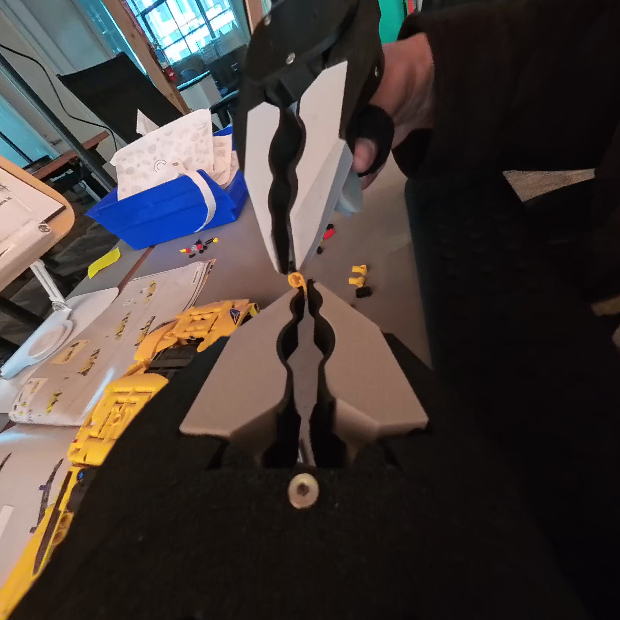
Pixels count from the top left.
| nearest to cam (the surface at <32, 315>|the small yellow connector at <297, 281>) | The small yellow connector at <297, 281> |
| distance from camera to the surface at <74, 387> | 30.9 cm |
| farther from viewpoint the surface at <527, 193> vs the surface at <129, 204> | The surface at <129, 204> |
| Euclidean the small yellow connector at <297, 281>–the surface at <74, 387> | 34.3 cm |
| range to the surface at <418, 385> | 7.6 cm |
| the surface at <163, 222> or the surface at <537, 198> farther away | The surface at <163, 222> |
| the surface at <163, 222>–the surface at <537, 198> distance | 56.0 cm |
